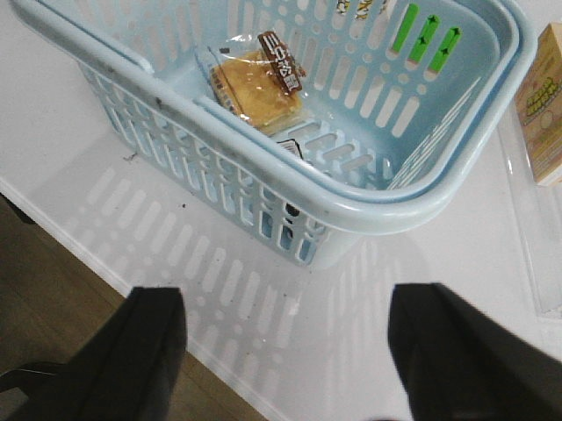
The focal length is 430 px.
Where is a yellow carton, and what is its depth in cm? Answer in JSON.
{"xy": [537, 98], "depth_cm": 46.5}
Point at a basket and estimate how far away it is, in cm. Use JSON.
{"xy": [413, 81], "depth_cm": 38.3}
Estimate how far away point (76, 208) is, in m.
0.394
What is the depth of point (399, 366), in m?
0.104
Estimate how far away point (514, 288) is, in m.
0.405
